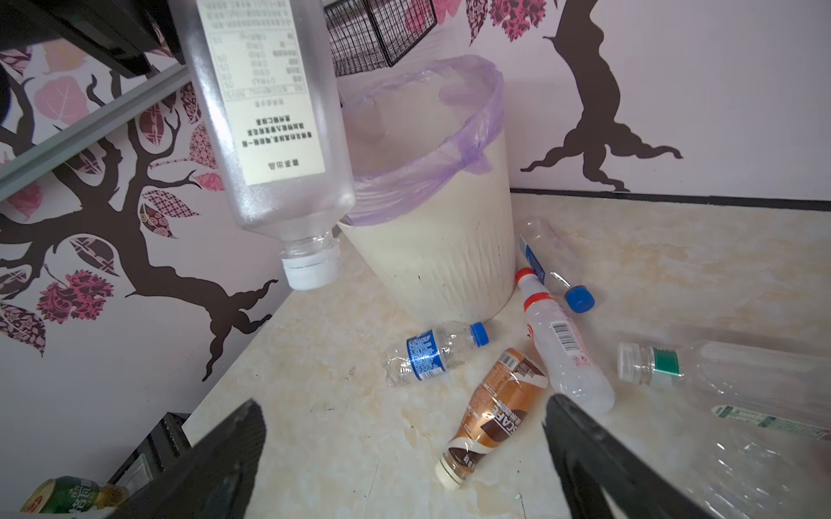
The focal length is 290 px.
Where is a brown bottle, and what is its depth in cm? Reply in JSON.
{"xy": [494, 409], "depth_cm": 32.8}
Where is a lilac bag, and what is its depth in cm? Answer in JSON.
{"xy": [449, 148], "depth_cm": 25.9}
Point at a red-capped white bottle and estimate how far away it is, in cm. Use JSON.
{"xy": [562, 355], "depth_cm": 33.7}
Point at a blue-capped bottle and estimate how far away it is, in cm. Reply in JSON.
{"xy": [432, 353], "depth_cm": 40.4}
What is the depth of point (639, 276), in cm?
41.6
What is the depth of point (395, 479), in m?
0.370
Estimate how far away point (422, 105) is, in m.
0.460
